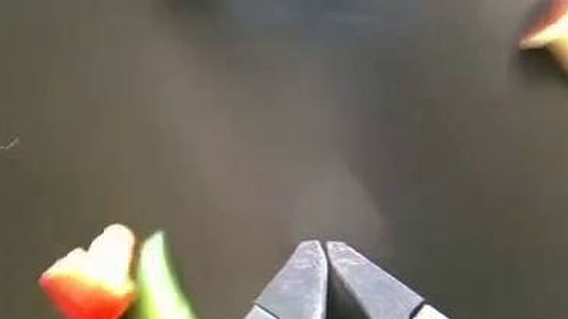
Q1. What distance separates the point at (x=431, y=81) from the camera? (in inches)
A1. 8.1 in

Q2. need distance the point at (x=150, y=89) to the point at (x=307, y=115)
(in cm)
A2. 7.2 cm

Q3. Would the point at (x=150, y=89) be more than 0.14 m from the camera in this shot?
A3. yes

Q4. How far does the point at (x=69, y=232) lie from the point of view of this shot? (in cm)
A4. 19.6 cm

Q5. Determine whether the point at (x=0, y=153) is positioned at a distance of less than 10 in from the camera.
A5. yes

